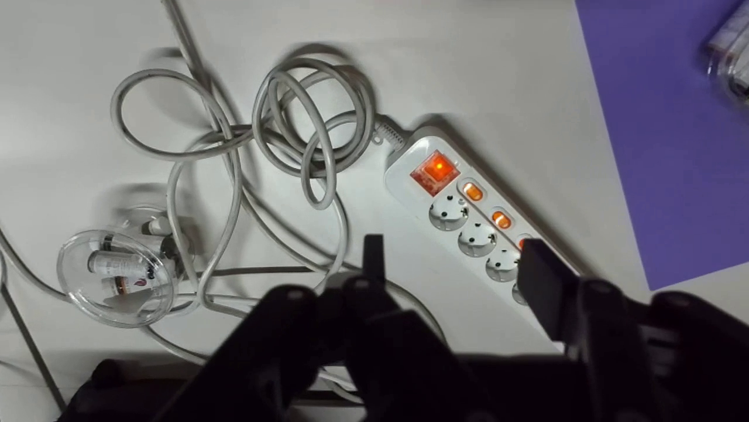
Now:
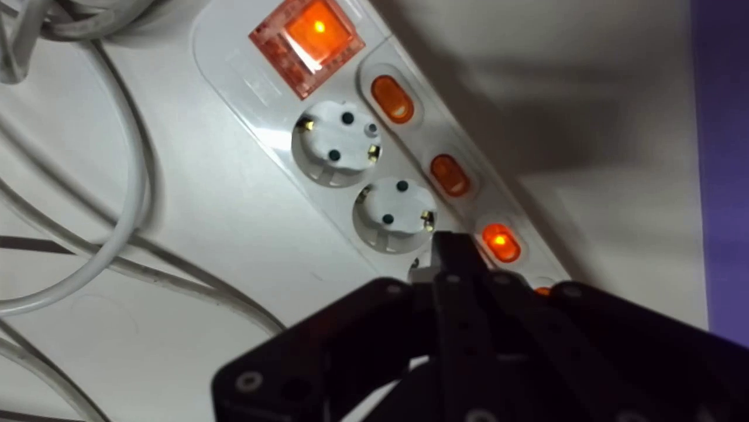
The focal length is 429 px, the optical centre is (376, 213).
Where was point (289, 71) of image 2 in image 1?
[426, 185]
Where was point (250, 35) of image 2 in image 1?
[410, 174]
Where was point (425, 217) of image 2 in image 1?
[490, 237]
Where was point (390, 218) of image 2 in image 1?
[472, 239]
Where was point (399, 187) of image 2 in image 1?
[476, 225]
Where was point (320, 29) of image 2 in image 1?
[440, 167]
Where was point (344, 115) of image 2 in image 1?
[448, 197]
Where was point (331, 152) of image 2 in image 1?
[442, 213]
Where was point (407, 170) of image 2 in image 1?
[481, 220]
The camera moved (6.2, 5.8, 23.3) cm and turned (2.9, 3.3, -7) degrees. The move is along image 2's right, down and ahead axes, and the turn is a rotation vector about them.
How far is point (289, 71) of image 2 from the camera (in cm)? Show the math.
Match in image 1: (426, 185)
Lens distortion: small
With the camera's turn undone = (426, 185) rotated by (-2.9, -3.3, 7) degrees = (403, 212)
Shift in y = 212 - 71 = 141 px
Pixels from centre = 212 - 213 = -1 px
Depth = (focal length × move down - pixels from centre × move ahead) / shift = (429 × 5.8 - (-1) × 23.3) / 141 = (2488.2 - (-23.3)) / 141 = 2511.5 / 141 = 17.8 cm
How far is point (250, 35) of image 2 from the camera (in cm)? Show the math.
Match in image 1: (410, 174)
Lens distortion: small
With the camera's turn undone = (410, 174) rotated by (-2.9, -3.3, 7) degrees = (388, 199)
Shift in y = 199 - 35 = 164 px
Pixels from centre = 199 - 213 = -14 px
Depth = (focal length × move down - pixels from centre × move ahead) / shift = (429 × 5.8 - (-14) × 23.3) / 164 = (2488.2 - (-326.2)) / 164 = 2814.4 / 164 = 17.2 cm
